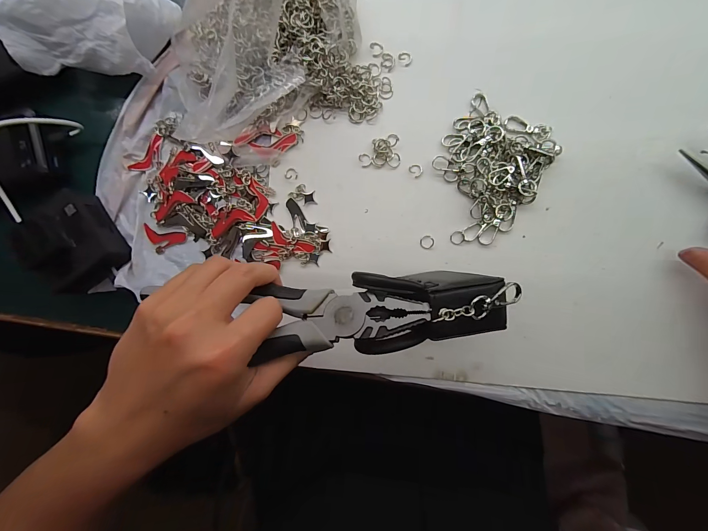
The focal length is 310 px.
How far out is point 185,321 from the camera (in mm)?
157

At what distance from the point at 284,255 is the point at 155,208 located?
141 mm

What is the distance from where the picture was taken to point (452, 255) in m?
0.284

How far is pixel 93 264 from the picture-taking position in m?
0.289

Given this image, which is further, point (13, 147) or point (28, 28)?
point (13, 147)

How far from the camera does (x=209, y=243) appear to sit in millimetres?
303

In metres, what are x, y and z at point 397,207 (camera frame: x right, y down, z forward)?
(0.041, -0.055, 0.289)

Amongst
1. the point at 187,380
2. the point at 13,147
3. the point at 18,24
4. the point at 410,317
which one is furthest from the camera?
the point at 13,147

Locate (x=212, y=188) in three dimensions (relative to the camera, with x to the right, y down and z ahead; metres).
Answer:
(-0.138, -0.075, 0.299)

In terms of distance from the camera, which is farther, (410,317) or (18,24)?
(18,24)

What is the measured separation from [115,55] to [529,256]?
0.404 metres

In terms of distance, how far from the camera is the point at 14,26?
26.4 centimetres

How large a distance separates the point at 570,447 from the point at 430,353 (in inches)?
36.02

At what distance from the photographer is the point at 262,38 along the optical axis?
0.271 meters

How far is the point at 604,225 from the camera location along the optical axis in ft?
0.911

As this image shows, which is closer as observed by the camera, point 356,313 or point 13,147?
point 356,313

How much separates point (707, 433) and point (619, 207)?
20.7cm

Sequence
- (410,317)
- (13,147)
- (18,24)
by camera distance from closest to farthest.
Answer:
(410,317) → (18,24) → (13,147)

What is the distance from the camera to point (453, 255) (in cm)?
28.3

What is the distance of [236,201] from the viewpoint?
0.299 meters

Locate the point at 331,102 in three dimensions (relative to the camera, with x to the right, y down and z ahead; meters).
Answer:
(-0.021, -0.154, 0.290)

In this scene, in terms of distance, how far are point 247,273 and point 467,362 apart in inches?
8.36

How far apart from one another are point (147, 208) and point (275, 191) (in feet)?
0.433
